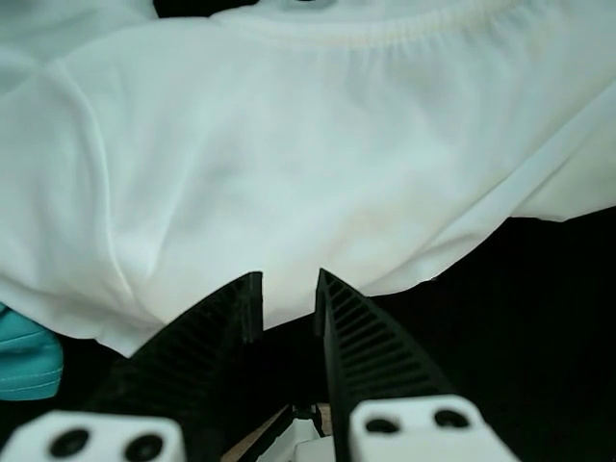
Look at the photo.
From this vantage point, how far off is the shirt at 290,144?
A) 12.1 inches B) 4.8 inches C) 7.7 inches D) 19.2 inches
C)
Between pixel 261,177 and pixel 209,104, how far is it?
A) 2.7 inches B) 1.5 inches
B)
In this picture, how far from the camera is pixel 398,382?
A) 3.4 inches B) 1.2 inches C) 2.4 inches D) 1.7 inches
A)
am i right that pixel 261,177 is further from camera than pixel 138,436
A) No B) Yes
B)
